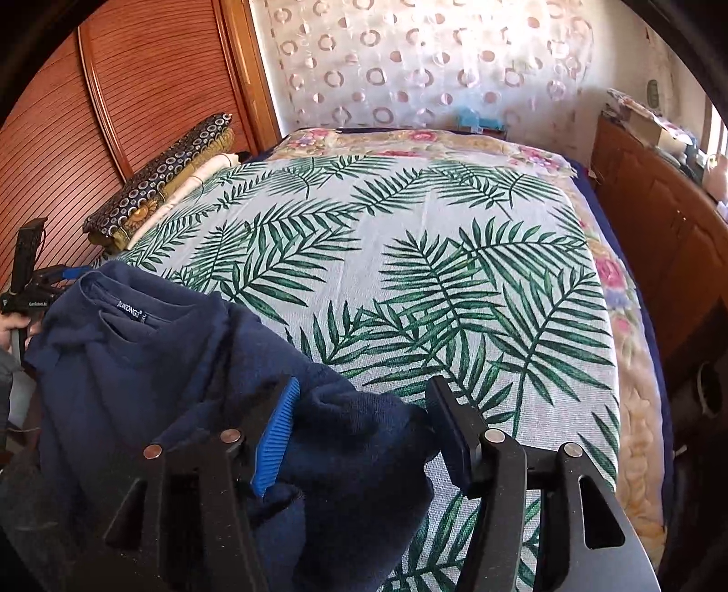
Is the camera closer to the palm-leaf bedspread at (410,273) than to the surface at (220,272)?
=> yes
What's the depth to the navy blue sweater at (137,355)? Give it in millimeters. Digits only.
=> 148
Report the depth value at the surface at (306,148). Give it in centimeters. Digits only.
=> 115.2
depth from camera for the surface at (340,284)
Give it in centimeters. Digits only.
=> 19.7
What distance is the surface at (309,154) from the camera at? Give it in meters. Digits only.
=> 1.122
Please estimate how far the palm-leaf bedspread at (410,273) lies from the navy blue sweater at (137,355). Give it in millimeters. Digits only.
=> 205
